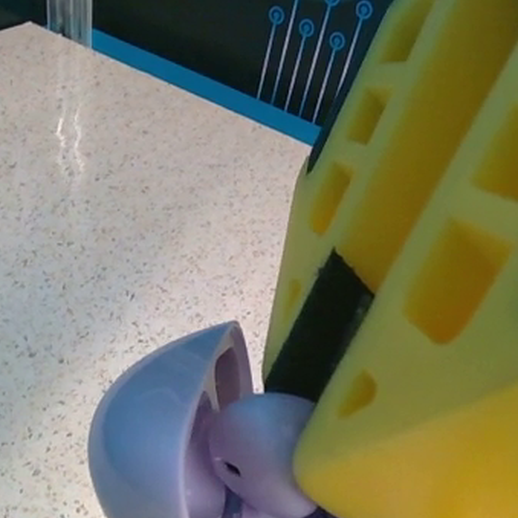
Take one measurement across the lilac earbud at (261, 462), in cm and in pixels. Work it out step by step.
Physical span ≈ 1.4 cm
Edges: (260, 395), (263, 512)
Apparent span = sqrt((263 - 260)^2 + (512 - 395)^2) = 117 px
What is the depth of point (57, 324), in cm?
38.3
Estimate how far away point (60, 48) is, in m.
0.655
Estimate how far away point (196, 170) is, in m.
0.554
